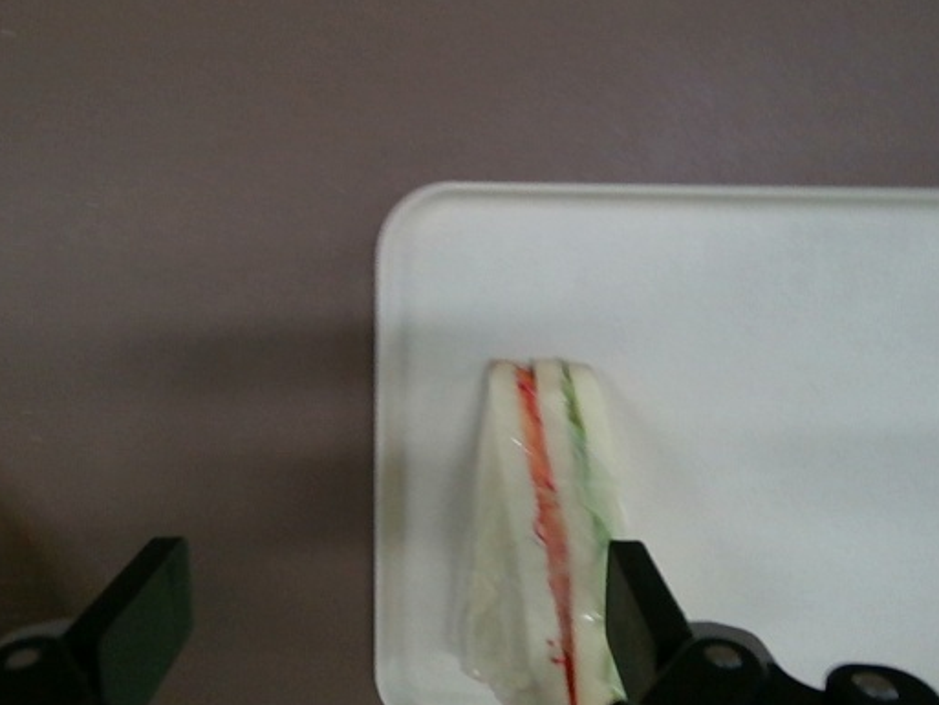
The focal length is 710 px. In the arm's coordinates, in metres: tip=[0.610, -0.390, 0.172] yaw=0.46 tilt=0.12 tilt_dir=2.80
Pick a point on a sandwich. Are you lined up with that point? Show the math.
Sandwich: pixel (540, 546)
Going straight down, the gripper lands at: (459, 404)
Error right in the image: about 0.035 m
Error up in the image: about -0.040 m
Image right, in the arm's axes = (cos(yaw), sin(yaw)) = (cos(0.46), sin(0.46)) = (0.896, 0.444)
Image up, in the arm's axes = (-sin(yaw), cos(yaw)) = (-0.444, 0.896)
Move = error right * image right + error up * image up = 0.035 * (0.896, 0.444) + (-0.040) * (-0.444, 0.896) = (0.049, -0.020) m
Target = tip + move = (0.610, -0.390) + (0.049, -0.020) = (0.659, -0.410) m
Length of the move = sqrt(0.049^2 + (-0.020)^2) = 0.053 m
Lined up (within 0.02 m)? 0.053 >= 0.02, so no
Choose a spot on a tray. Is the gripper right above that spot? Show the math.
Tray: pixel (817, 405)
Going straight down, the gripper lands at: (459, 404)
Error right in the image: about 0.161 m
Error up in the image: about 0.001 m
Image right, in the arm's axes = (cos(yaw), sin(yaw)) = (cos(0.46), sin(0.46)) = (0.896, 0.444)
Image up, in the arm's axes = (-sin(yaw), cos(yaw)) = (-0.444, 0.896)
Move = error right * image right + error up * image up = 0.161 * (0.896, 0.444) + 0.001 * (-0.444, 0.896) = (0.144, 0.072) m
Target = tip + move = (0.610, -0.390) + (0.144, 0.072) = (0.754, -0.318) m
Length of the move = sqrt(0.144^2 + 0.072^2) = 0.161 m
Lined up (within 0.02 m)? 0.161 >= 0.02, so no
